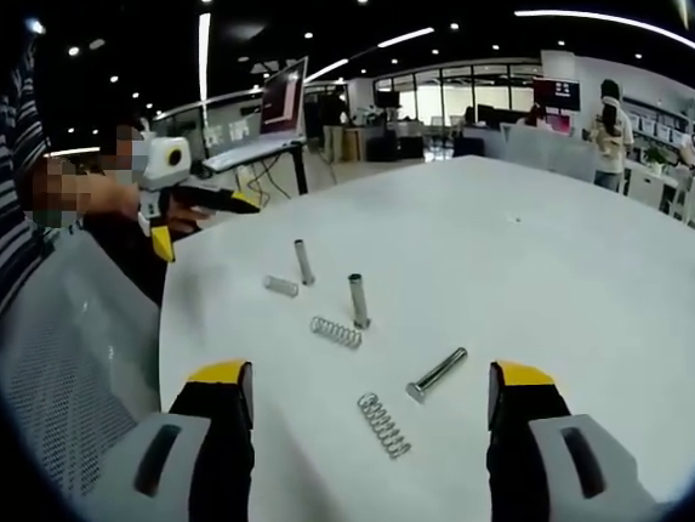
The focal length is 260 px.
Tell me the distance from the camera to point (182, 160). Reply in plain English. By my estimate, point (182, 160) is 0.250 m from the camera.
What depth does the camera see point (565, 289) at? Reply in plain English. The picture puts point (565, 289) at a depth of 0.227 m.
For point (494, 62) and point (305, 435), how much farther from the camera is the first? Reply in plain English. How much farther point (494, 62) is than point (305, 435) from the camera: 3.465 m.
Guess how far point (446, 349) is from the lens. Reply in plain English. The camera sees point (446, 349) at a depth of 0.205 m.
